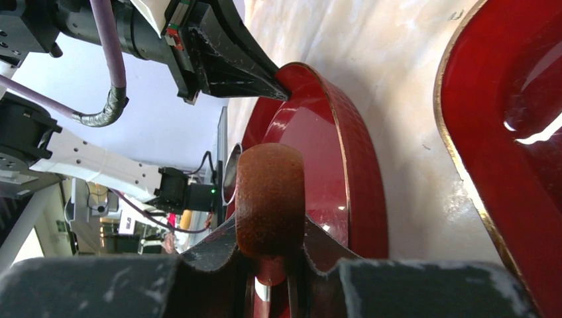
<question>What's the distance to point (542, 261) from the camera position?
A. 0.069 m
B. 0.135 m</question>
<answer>A.</answer>
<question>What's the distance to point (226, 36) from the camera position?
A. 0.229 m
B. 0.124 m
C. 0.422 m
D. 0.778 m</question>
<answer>A.</answer>
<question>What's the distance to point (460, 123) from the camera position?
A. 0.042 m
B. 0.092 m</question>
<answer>B.</answer>
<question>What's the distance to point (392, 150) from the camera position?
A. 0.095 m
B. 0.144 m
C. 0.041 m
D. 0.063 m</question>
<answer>B.</answer>
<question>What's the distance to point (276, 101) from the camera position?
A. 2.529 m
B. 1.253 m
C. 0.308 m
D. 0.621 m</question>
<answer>C.</answer>
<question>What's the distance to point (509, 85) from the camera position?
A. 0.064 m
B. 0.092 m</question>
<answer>B.</answer>
